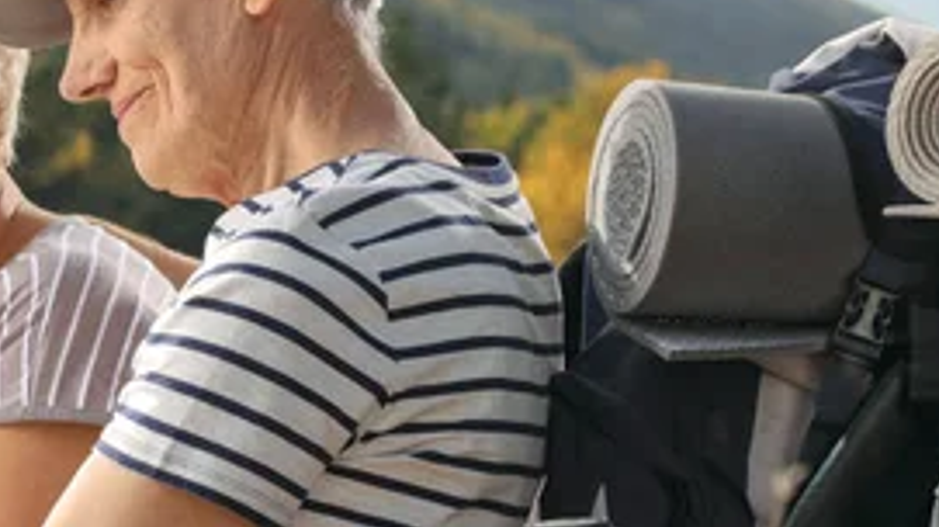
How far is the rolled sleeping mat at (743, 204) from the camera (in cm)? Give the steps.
Opposite edges: (586, 204), (860, 204)
Real span ≈ 23.4 cm
Span in pixels = 860 - 586 = 274 px
Focal length ≈ 2510 px
Distance from the camera = focal length × real span / span in pixels = 2510 × 23.4 / 274 = 214.4 cm
